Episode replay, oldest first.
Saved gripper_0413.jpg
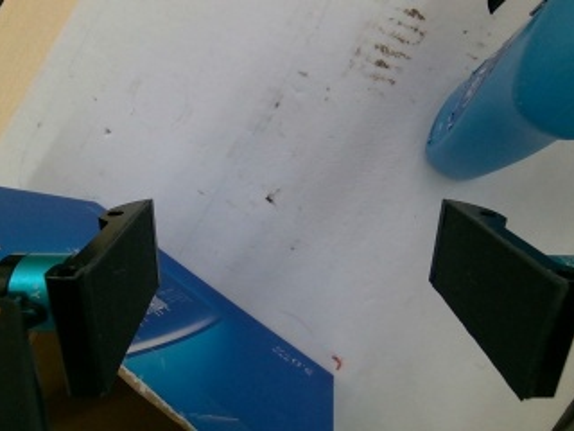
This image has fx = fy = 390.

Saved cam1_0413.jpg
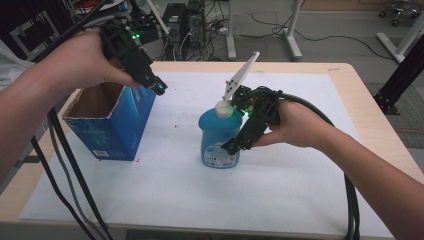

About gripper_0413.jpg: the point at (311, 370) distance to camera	0.28m
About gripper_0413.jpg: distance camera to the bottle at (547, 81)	0.14m
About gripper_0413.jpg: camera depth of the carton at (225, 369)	0.20m
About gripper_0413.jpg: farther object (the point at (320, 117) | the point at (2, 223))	The point at (320, 117)
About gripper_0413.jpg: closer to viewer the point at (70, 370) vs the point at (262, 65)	The point at (70, 370)
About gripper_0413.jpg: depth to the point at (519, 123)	0.17m
